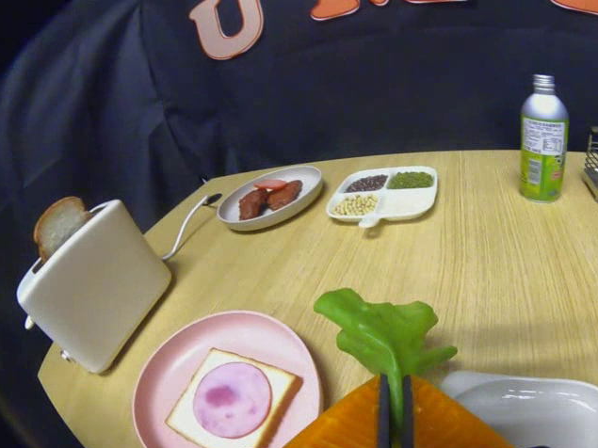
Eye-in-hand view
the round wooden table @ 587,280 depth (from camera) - 19 centimeters.
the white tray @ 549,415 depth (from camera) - 10 centimeters.
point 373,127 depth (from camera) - 70 centimeters.
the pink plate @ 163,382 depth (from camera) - 26 centimeters.
